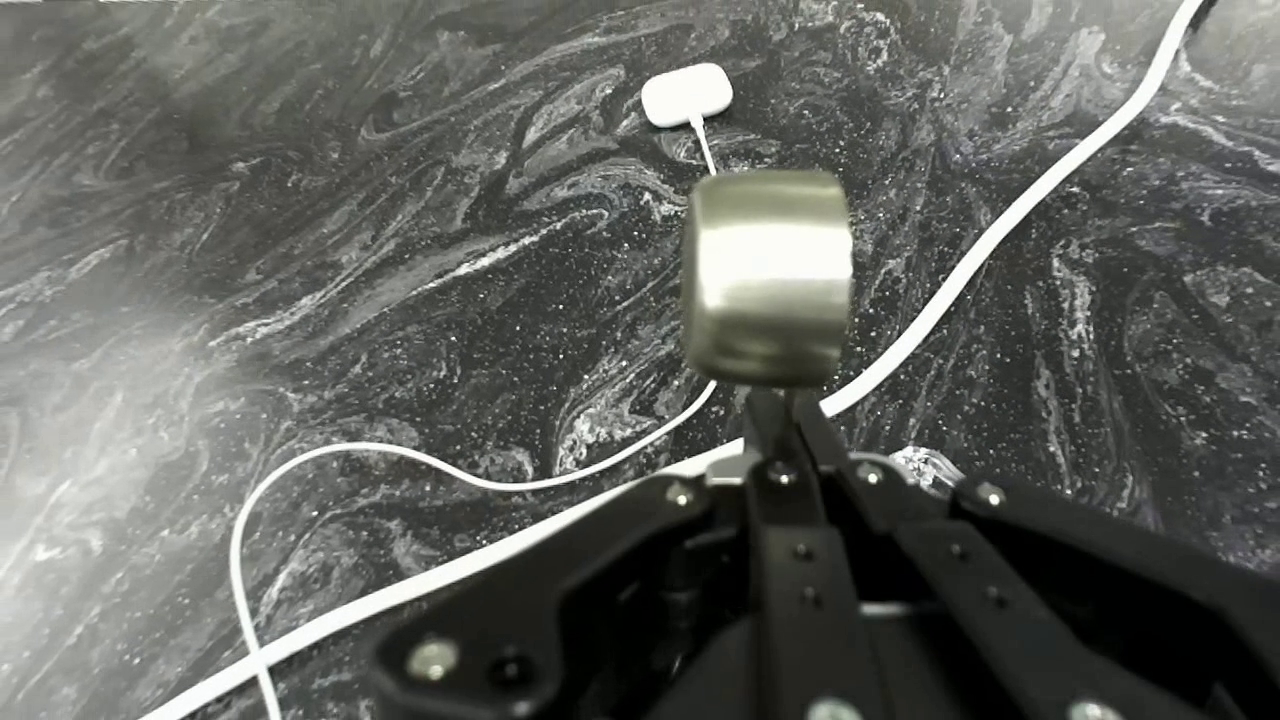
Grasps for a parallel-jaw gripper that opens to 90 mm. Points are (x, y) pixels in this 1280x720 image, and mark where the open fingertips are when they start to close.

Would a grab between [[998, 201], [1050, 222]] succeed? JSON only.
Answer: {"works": true}

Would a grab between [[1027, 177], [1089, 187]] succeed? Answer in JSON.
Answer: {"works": true}

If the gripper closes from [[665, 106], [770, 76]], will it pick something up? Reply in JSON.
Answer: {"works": false, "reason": "finger_hits_object"}

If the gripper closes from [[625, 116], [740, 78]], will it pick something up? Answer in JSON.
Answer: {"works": true}

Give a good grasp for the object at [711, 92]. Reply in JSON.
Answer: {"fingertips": [[638, 121], [739, 92]]}

